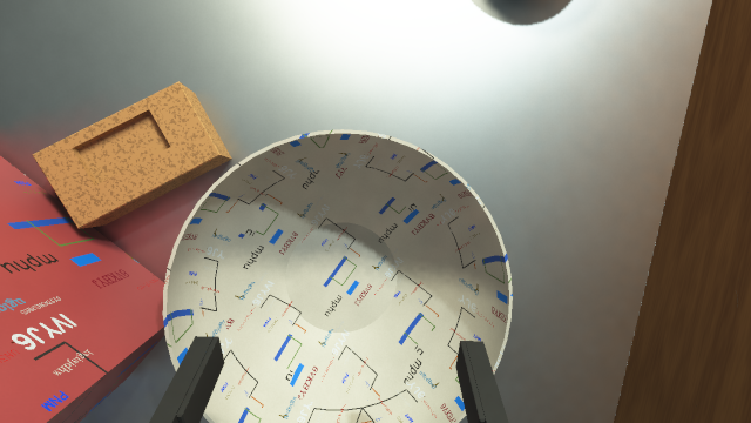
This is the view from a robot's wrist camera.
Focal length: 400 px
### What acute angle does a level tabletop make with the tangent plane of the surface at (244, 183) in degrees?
66

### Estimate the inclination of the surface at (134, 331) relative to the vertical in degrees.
0

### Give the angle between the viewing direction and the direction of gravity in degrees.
7

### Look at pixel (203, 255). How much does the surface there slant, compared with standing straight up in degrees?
28

